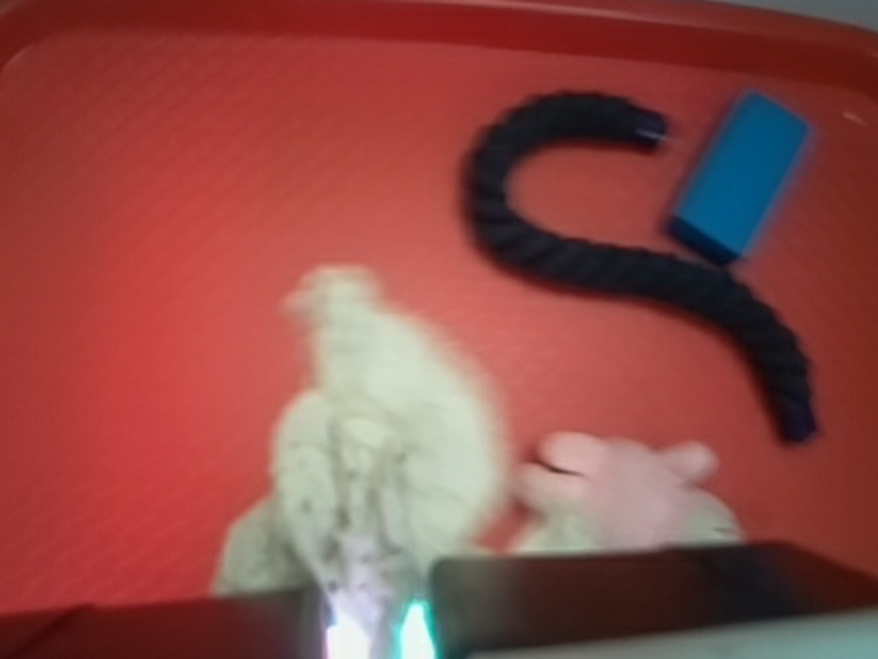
Does the right half of the photo contain less or more of the blue sponge than the left half?
Answer: More
Suppose the blue sponge gets bumped rightward in the photo. Does that move it toward the centre?
Answer: No
